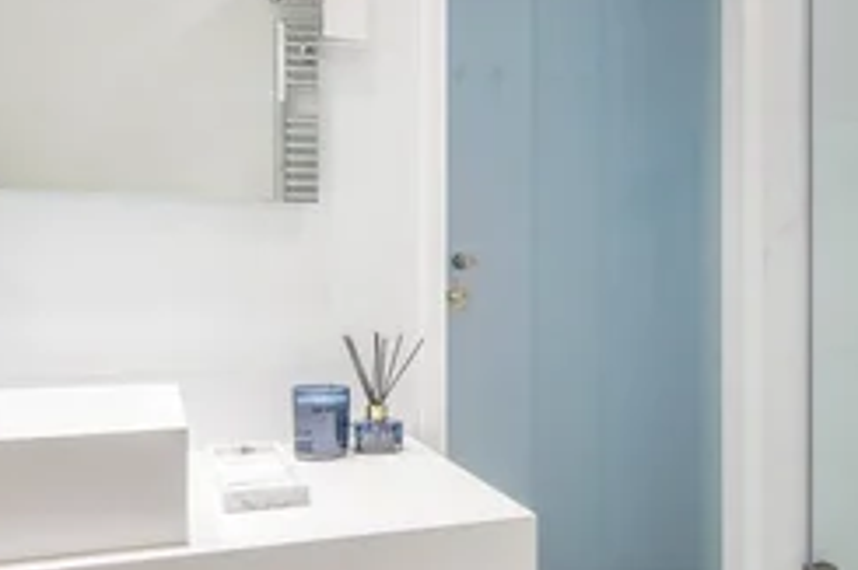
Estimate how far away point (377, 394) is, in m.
1.348
